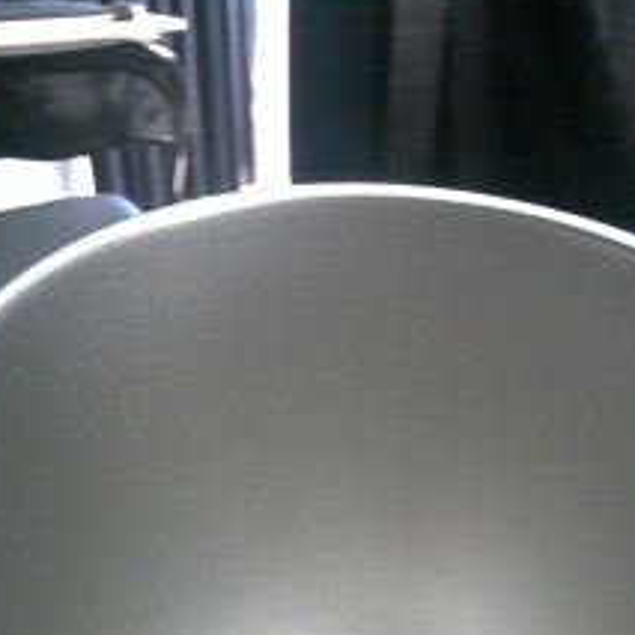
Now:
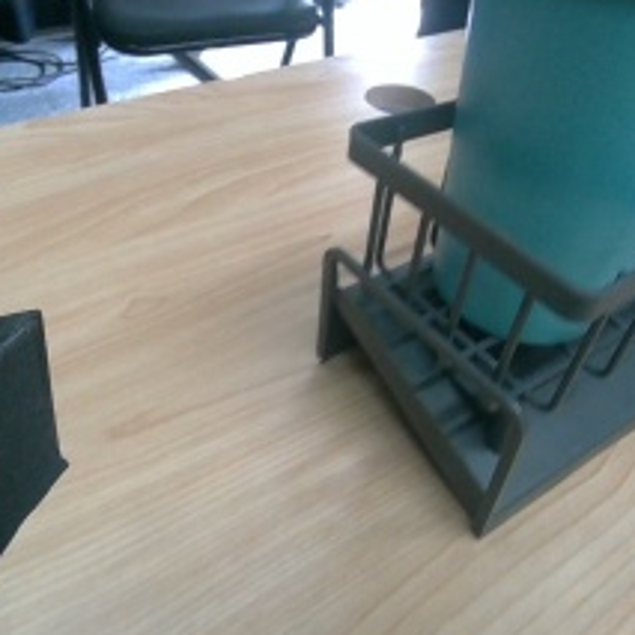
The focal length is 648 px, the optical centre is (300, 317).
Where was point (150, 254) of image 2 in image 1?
out of view
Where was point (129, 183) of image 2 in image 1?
out of view
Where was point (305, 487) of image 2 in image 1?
out of view
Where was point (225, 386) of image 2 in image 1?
out of view
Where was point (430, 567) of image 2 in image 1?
out of view
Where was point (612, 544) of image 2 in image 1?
out of view
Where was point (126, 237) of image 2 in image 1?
out of view
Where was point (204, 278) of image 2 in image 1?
out of view
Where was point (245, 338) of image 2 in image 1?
out of view
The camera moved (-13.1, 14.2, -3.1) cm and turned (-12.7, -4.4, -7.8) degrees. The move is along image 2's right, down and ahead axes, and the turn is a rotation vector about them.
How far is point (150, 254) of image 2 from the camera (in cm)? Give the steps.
Same point in image 1: out of view, so can't triangulate
Estimated depth ≈ 30.7 cm
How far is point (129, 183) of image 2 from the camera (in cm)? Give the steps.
Same point in image 1: out of view, so can't triangulate
Estimated depth ≈ 35.2 cm
